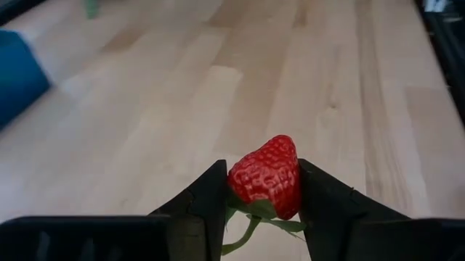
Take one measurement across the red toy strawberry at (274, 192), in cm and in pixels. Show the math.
True size ≈ 2.5 cm
Opposite edges: (230, 196), (300, 190)
Size in pixels = √((300 − 230)² + (196 − 190)²) = 70 px
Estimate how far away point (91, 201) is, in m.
0.201
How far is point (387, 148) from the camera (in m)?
0.216
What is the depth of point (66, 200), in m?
0.202
